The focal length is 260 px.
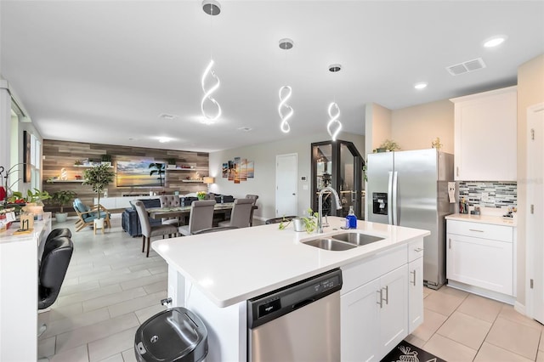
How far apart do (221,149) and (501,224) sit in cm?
862

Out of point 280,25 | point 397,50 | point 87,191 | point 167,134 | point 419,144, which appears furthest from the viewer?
point 87,191

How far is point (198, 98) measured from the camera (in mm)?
3859

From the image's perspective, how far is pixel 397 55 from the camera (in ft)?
8.21

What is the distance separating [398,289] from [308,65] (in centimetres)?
224

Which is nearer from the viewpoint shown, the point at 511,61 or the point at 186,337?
the point at 186,337

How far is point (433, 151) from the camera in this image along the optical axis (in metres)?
3.17

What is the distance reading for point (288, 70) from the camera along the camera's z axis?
112 inches

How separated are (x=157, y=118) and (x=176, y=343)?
471 cm

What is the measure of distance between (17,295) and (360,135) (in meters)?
7.02

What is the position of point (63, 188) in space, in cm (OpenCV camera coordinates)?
(-654, 23, 809)

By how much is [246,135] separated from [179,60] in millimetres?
4226

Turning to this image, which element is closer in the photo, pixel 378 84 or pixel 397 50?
pixel 397 50

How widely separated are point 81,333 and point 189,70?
272 centimetres

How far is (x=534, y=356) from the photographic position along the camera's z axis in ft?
6.42

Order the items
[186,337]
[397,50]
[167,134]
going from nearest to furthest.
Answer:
[186,337], [397,50], [167,134]

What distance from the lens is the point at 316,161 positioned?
676 centimetres

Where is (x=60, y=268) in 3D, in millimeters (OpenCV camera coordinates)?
(-1604, 668, 1960)

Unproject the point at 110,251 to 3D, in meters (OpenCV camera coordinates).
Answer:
(-2.85, 1.26, 4.57)

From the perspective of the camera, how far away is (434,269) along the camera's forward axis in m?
3.17

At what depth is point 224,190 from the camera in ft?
33.8

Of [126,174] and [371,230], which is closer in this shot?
[371,230]

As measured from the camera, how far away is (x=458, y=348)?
2047 mm
